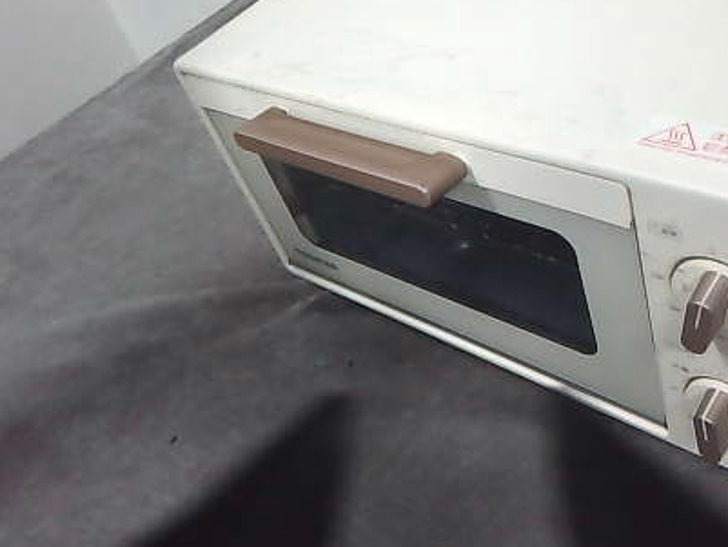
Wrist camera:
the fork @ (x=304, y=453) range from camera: Not found.
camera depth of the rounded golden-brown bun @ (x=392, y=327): No rounded golden-brown bun in this image.
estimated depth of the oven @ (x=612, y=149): 30.2 cm.
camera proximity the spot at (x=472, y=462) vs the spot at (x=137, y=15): The spot at (x=472, y=462).
